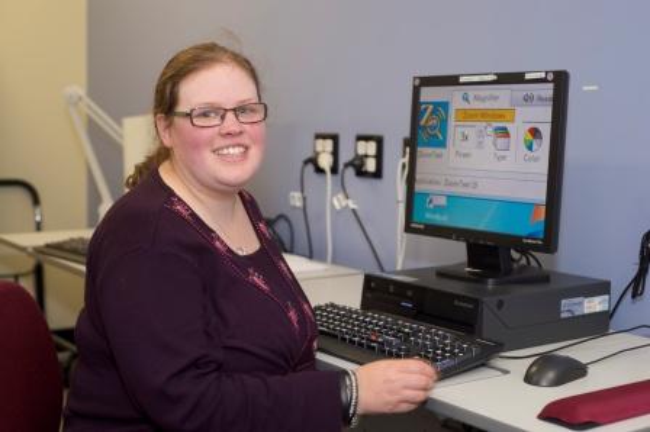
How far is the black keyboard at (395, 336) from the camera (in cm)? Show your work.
Edge pixels: (313, 313), (500, 350)
True size ≈ 32.6 cm
Size in pixels = √((500 - 313)² + (350 - 313)²) = 191 px
Focal length ≈ 840 px
Depth = focal length × true size / size in pixels = 840 × 32.6 / 191 = 143.4 cm
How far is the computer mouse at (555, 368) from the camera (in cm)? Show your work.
Edge pixels: (525, 372), (587, 371)
True size ≈ 9.8 cm
Size in pixels = √((587 - 525)² + (372 - 371)²) = 62 px
Depth = focal length × true size / size in pixels = 840 × 9.8 / 62 = 132.8 cm
